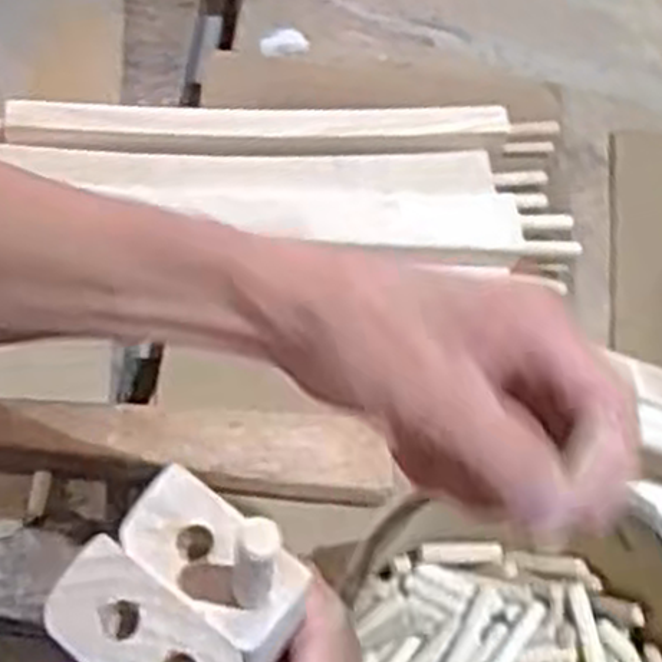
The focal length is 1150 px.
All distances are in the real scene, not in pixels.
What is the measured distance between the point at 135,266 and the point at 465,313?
0.120 metres

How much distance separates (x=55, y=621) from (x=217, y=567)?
0.146ft

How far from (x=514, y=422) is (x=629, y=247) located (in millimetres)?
524

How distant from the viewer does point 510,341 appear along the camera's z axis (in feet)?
1.271

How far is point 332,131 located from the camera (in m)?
0.832

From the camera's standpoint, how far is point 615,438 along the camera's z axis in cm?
39.4

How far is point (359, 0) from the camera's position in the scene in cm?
94.6

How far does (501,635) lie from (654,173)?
0.407 meters

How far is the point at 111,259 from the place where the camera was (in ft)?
1.362

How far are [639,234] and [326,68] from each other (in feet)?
0.906

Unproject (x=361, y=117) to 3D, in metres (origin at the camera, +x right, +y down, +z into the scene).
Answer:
(0.022, -0.158, 0.837)

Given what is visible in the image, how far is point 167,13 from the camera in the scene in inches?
35.87

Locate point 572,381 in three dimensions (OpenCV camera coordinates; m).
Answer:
(0.078, 0.016, 0.387)

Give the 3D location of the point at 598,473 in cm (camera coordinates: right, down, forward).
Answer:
(8.7, 4.5, 39.2)

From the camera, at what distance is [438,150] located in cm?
84.2

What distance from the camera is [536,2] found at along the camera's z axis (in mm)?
962

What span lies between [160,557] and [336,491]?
415mm

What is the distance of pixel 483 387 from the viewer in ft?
1.249
